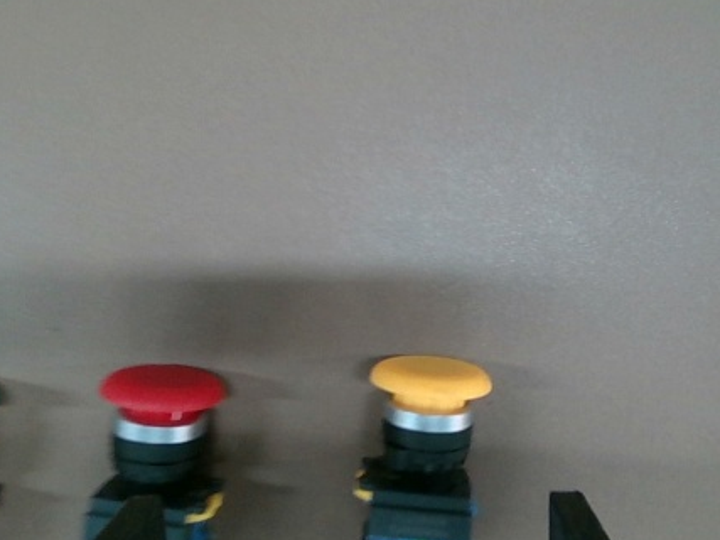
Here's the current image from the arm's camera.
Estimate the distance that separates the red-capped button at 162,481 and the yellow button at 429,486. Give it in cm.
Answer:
My estimate is 8.7 centimeters.
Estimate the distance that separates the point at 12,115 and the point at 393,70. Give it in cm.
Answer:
My estimate is 13.7 centimeters.
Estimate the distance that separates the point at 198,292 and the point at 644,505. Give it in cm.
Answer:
My estimate is 17.7 centimeters.
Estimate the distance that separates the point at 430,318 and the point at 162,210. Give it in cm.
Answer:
My estimate is 10.3 centimeters.
